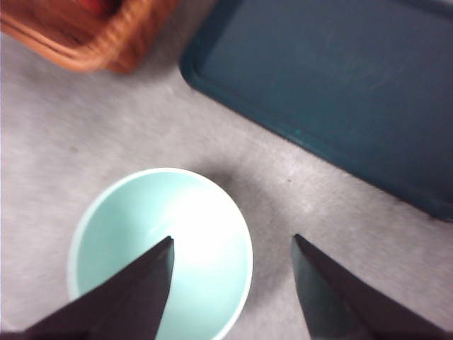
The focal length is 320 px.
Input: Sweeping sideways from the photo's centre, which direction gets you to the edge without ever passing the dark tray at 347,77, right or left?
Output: left
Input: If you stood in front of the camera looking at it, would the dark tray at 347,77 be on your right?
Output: no
